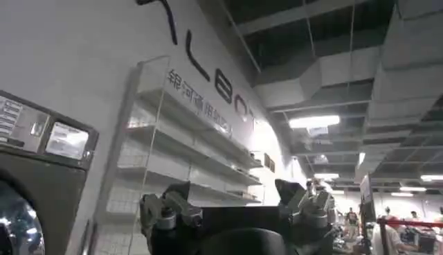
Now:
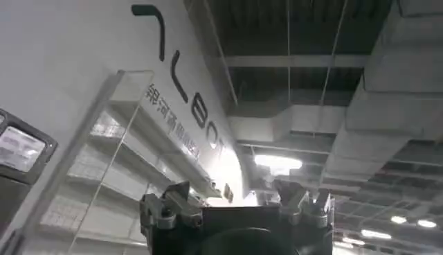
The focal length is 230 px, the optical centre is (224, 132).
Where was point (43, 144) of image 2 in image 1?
[86, 134]
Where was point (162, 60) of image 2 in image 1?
[176, 43]
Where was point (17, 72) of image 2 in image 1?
[53, 84]
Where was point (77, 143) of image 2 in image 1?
[118, 138]
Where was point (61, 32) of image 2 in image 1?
[78, 39]
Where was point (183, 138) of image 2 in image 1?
[213, 116]
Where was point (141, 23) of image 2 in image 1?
[147, 11]
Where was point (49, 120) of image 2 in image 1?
[90, 122]
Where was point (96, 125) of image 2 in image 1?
[130, 118]
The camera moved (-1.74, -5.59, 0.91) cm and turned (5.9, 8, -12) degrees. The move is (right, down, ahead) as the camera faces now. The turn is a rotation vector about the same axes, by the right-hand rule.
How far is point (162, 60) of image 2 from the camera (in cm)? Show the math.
Match in image 1: (176, 43)
Lens distortion: small
Corrected for the turn = (176, 43) rotated by (-5.9, -8, 12) degrees = (161, 55)
Shift in y = 55 - 60 = -5 px, too small to triangulate
Estimated depth: about 274.7 cm
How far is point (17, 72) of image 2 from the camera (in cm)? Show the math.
Match in image 1: (53, 84)
Lens distortion: small
Corrected for the turn = (53, 84) rotated by (-5.9, -8, 12) degrees = (16, 63)
Shift in y = 63 - 72 = -9 px, too small to triangulate
Estimated depth: about 130.0 cm
